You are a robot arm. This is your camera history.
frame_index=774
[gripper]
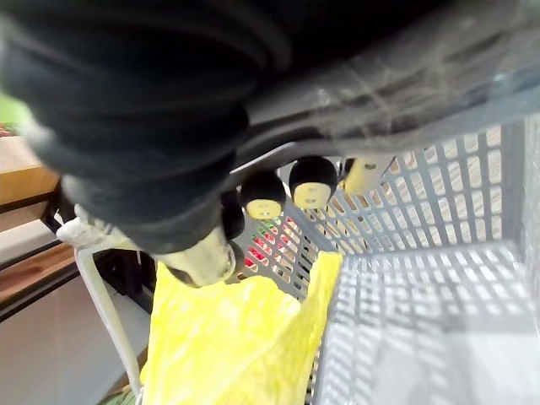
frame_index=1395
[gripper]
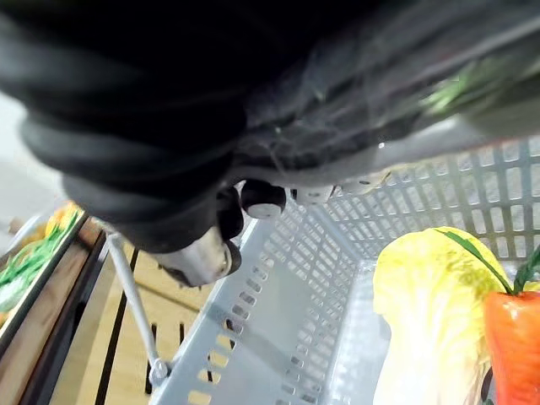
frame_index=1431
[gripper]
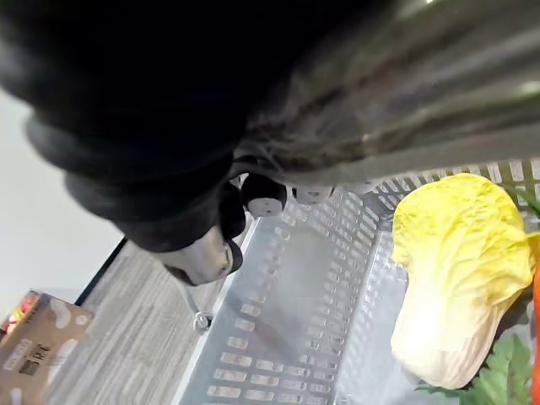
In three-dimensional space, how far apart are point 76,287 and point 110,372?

29.5 inches

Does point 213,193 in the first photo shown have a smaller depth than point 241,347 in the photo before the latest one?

Yes

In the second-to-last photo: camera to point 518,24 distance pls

1.5 inches

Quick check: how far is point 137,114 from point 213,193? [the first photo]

1.0 inches

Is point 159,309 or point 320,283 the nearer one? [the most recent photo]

Point 320,283

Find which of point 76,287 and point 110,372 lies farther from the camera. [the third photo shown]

Point 76,287

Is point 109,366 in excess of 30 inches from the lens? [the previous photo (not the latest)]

No

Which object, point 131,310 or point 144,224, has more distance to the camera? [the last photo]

Point 131,310

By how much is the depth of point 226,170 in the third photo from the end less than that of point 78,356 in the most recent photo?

42.1 inches

